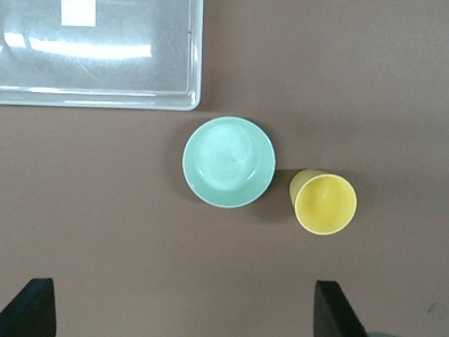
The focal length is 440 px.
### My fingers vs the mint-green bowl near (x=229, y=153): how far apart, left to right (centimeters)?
Right: 3 centimeters

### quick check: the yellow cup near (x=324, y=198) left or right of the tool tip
Right

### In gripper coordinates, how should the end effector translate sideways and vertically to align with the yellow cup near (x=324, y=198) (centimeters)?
Right: 16 centimeters, down: 5 centimeters

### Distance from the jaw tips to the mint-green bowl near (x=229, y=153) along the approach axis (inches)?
~18 inches

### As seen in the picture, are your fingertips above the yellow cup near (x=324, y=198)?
No

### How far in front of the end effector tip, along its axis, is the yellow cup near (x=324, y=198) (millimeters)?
~414 millimeters

